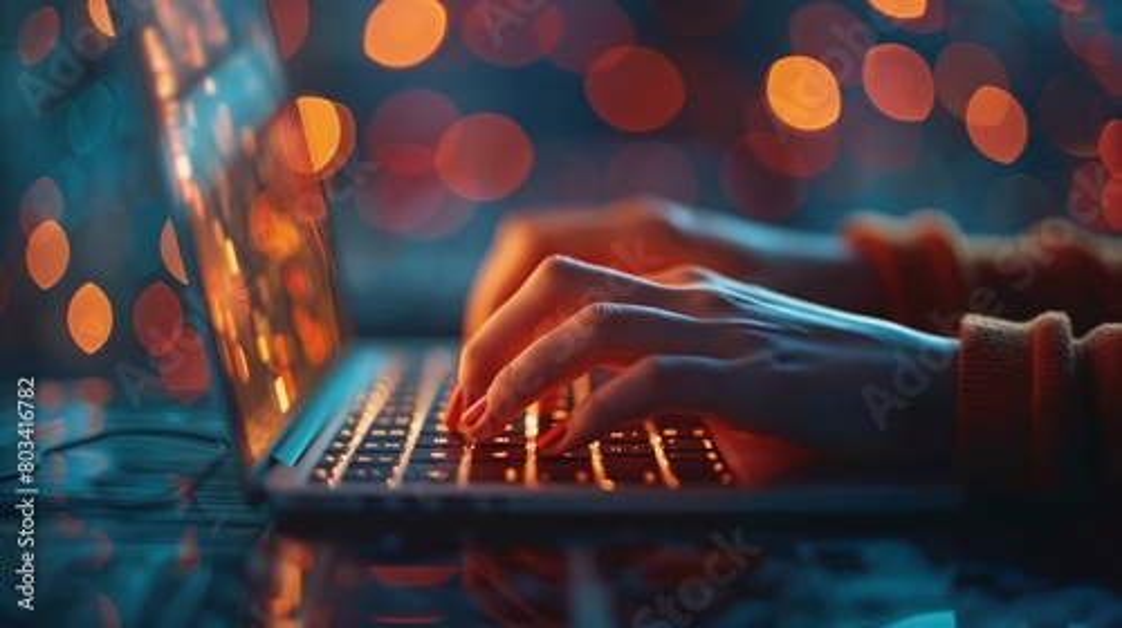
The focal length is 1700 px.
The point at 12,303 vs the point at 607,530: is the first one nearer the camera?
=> no
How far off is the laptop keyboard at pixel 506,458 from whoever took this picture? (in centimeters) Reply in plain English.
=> It's 54.0 cm away.
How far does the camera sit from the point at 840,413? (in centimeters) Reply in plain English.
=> The camera is 53.5 cm from the point at 840,413.
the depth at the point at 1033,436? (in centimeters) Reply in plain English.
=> Approximately 52.4 cm.
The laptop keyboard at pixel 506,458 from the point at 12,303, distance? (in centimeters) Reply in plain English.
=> Roughly 28.4 cm in a straight line.
